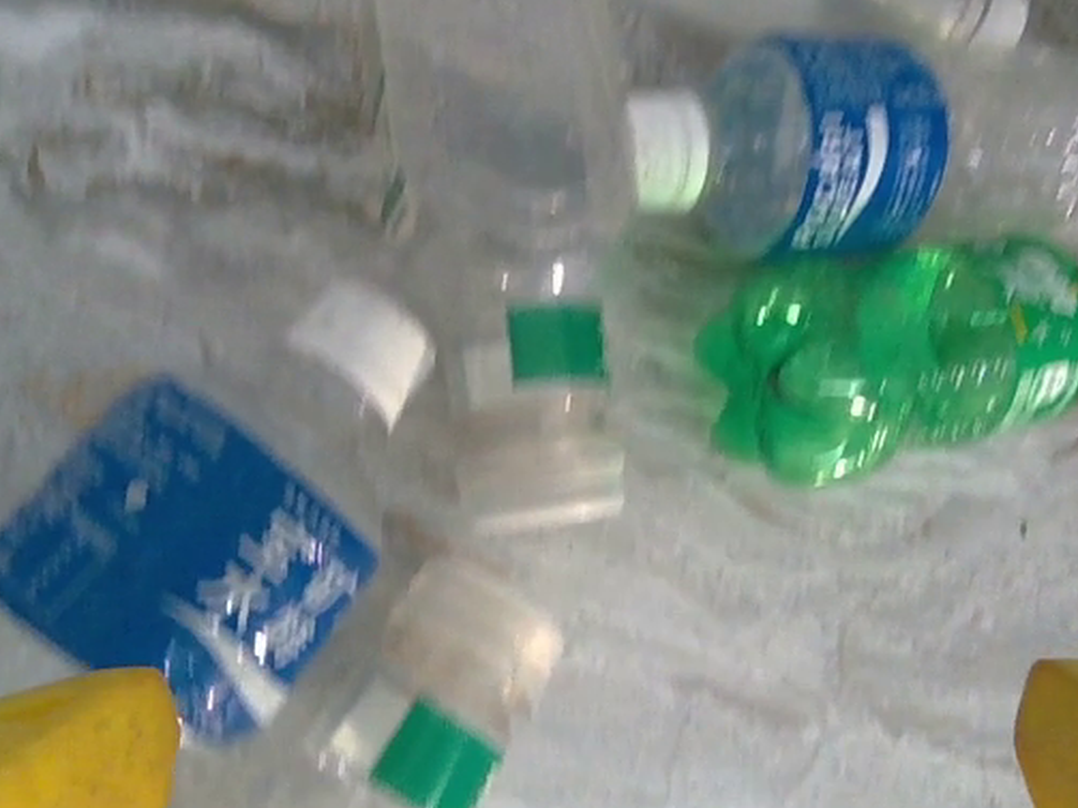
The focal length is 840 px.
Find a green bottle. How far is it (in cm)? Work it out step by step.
Pixel: (849, 361)
Edge pixels: (905, 249), (962, 443)
Apparent size = √((962 − 905)² + (443 − 249)²) = 202 px
Real size ≈ 5.6 cm
Distance from the camera = focal length × real size ÷ apparent size = 840 × 5.6 ÷ 202 = 23.3 cm
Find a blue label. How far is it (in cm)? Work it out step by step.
Pixel: (168, 549)
Edge pixels: (56, 466), (310, 656)
Apparent size = √((310 − 56)² + (656 − 466)²) = 317 px
Real size ≈ 5.9 cm
Distance from the camera = focal length × real size ÷ apparent size = 840 × 5.9 ÷ 317 = 15.6 cm
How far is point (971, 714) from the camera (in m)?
0.268
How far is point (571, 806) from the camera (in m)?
0.220
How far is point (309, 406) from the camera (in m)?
0.177
